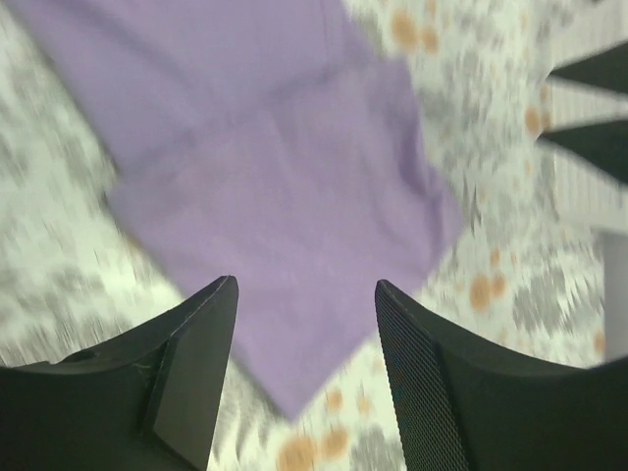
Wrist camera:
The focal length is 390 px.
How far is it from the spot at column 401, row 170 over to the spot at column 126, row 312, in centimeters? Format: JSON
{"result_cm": 28.8}
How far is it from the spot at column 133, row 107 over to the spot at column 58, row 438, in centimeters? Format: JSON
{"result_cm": 25.5}
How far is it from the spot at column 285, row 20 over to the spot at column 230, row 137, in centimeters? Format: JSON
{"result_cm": 11.9}
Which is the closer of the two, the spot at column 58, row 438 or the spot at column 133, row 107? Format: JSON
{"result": "spot at column 58, row 438"}
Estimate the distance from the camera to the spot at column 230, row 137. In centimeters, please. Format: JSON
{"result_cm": 29.7}
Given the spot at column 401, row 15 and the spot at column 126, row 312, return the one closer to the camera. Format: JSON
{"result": "spot at column 126, row 312"}
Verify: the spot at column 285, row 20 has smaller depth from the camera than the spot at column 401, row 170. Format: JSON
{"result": true}
